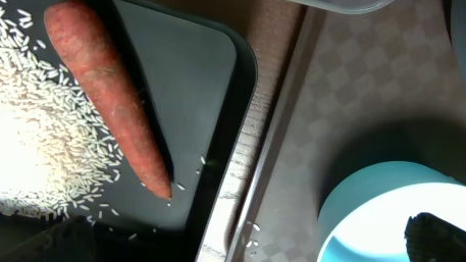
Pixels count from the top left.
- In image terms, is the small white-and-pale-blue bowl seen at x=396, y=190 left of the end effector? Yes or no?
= no
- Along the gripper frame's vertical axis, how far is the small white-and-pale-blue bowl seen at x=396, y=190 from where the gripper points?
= down by 4.4 cm
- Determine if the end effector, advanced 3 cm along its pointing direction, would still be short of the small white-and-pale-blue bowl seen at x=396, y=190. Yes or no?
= yes
